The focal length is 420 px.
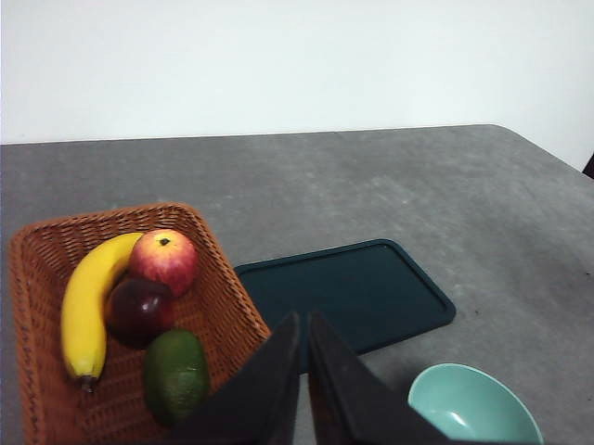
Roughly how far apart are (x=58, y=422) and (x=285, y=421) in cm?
31.3

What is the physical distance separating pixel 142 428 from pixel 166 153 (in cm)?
49.9

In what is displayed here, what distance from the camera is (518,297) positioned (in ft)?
1.997

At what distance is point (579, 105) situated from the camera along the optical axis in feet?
4.147

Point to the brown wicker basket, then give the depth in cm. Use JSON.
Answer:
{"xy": [227, 301], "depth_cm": 43.5}

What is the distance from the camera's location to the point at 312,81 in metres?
0.850

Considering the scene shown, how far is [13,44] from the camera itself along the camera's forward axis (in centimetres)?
59.7

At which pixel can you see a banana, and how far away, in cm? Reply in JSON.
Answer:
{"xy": [85, 311], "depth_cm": 39.2}

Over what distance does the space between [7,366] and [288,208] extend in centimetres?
41.4

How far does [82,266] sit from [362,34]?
2.200 feet

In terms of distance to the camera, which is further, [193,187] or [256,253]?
[193,187]

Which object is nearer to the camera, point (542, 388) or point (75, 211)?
point (542, 388)

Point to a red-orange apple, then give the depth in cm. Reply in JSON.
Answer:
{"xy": [164, 261], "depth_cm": 43.1}

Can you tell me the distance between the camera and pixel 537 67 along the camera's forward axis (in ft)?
3.578

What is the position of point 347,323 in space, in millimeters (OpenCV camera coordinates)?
(52, 121, 507)

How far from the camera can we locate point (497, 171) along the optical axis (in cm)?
94.4

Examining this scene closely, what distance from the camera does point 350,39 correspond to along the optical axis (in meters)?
0.828

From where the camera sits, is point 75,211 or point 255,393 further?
point 75,211

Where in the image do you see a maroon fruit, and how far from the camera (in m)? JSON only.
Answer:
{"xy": [137, 311], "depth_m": 0.389}

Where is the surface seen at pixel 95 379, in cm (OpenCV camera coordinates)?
(-17.7, 13.3, 35.9)

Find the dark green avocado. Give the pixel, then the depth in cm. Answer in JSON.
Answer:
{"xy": [175, 375], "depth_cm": 34.8}

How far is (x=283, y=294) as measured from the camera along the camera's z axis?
0.524m
